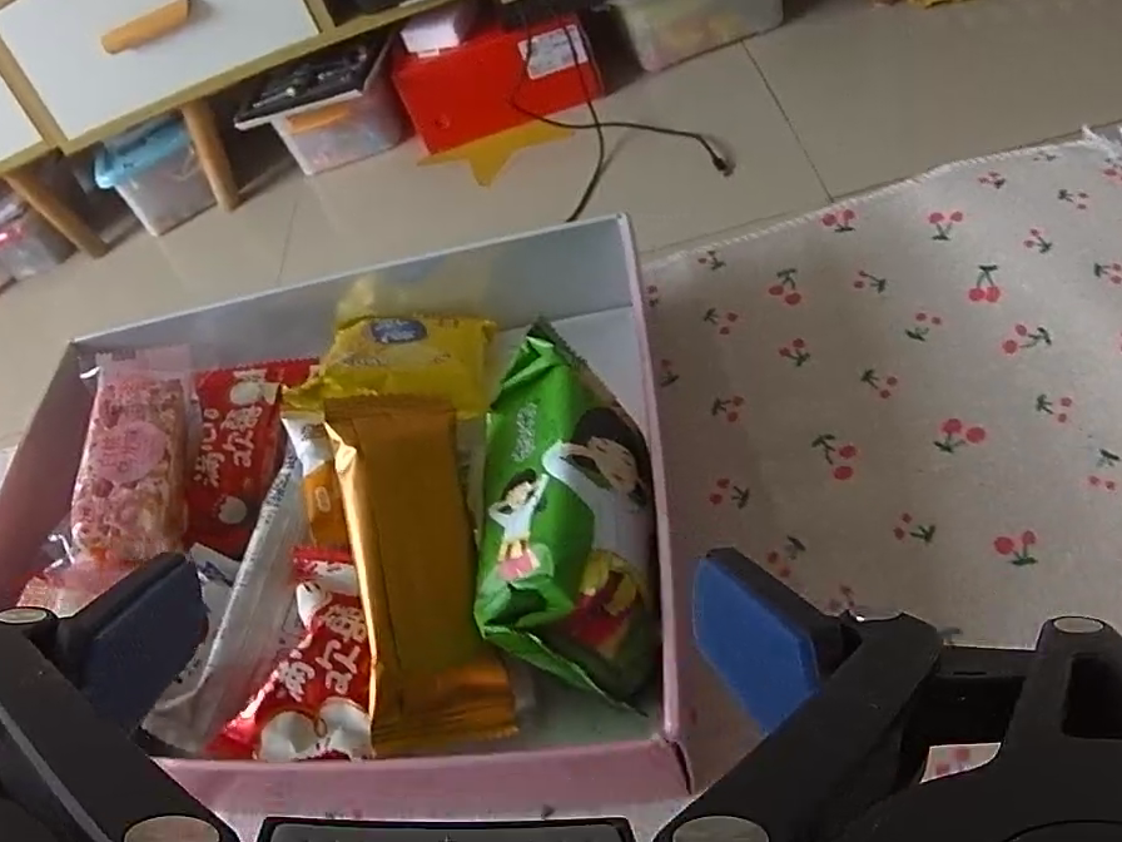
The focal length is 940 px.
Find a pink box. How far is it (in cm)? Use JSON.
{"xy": [435, 774], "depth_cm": 21.1}
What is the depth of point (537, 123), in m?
1.073
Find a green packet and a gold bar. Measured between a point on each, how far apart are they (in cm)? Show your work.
Green packet: pixel (566, 530), depth: about 23.1 cm
Gold bar: pixel (416, 580), depth: about 24.6 cm
Offset across the image: about 4.2 cm
Depth offset = 24.6 - 23.1 = 1.5 cm
Distance = sqrt(offset across the image^2 + depth offset^2) = sqrt(4.2^2 + 1.5^2) = 4.5 cm
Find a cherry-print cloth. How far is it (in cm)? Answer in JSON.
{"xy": [1073, 430], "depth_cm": 24.5}
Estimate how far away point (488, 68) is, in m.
1.030
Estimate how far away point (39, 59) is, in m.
1.007
